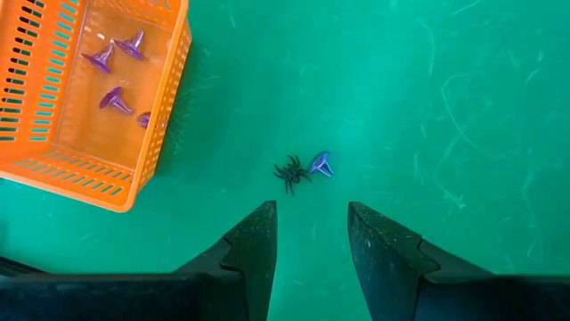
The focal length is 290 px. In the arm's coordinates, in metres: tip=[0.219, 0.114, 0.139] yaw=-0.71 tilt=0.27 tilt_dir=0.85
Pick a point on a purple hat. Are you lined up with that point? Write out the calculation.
Purple hat: pixel (321, 164)
Going straight down, the gripper lands at: (299, 172)
Error right in the picture ≈ 0.020 m
Error up in the picture ≈ 0.008 m
Picture right, in the arm's axes = (cos(yaw), sin(yaw)) = (cos(-0.71), sin(-0.71)) = (0.758, -0.652)
Picture up, in the arm's axes = (-sin(yaw), cos(yaw)) = (0.652, 0.758)
Move = error right × picture right + error up × picture up = 0.020 × (0.758, -0.652) + 0.008 × (0.652, 0.758) = (0.020, -0.007) m
Target = tip + move = (0.219, 0.114) + (0.020, -0.007) = (0.239, 0.107) m
Distance to move = √(0.020² + (-0.007)²) = 0.021 m
Lined up (within 0.02 m)? 0.021 ≥ 0.02, so no
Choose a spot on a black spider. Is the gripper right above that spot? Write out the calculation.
Black spider: pixel (289, 171)
Going straight down, the gripper lands at: (299, 172)
Error right in the picture ≈ -0.008 m
Error up in the picture ≈ 0.001 m
Picture right, in the arm's axes = (cos(yaw), sin(yaw)) = (cos(-0.71), sin(-0.71)) = (0.758, -0.652)
Picture up, in the arm's axes = (-sin(yaw), cos(yaw)) = (0.652, 0.758)
Move = error right × picture right + error up × picture up = -0.008 × (0.758, -0.652) + 0.001 × (0.652, 0.758) = (-0.005, 0.006) m
Target = tip + move = (0.219, 0.114) + (-0.005, 0.006) = (0.214, 0.120) m
Distance to move = √((-0.005)² + 0.006²) = 0.008 m
Lined up (within 0.02 m)? 0.008 < 0.02, so yes
